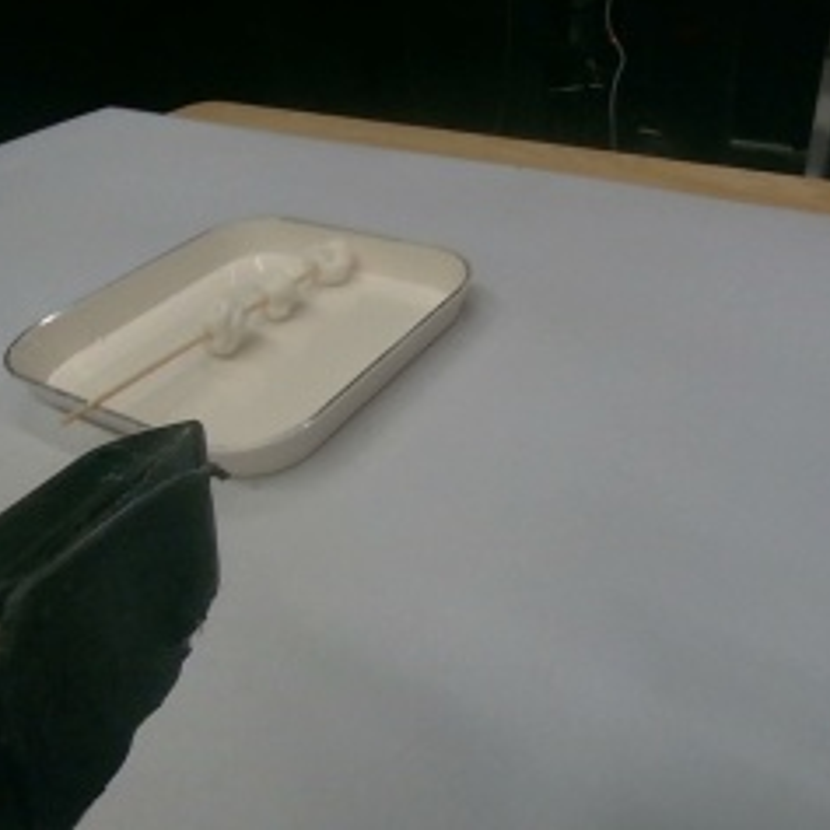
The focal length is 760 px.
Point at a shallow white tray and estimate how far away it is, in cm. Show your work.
Pixel: (274, 397)
Opposite edges: (103, 426), (433, 248)
Size in pixels = √((433 - 103)² + (426 - 248)²) = 375 px
Real size ≈ 15.4 cm
Depth = focal length × real size / size in pixels = 760 × 15.4 / 375 = 31.2 cm
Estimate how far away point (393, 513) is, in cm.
24.0
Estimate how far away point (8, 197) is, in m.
0.479
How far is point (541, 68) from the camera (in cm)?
157.5
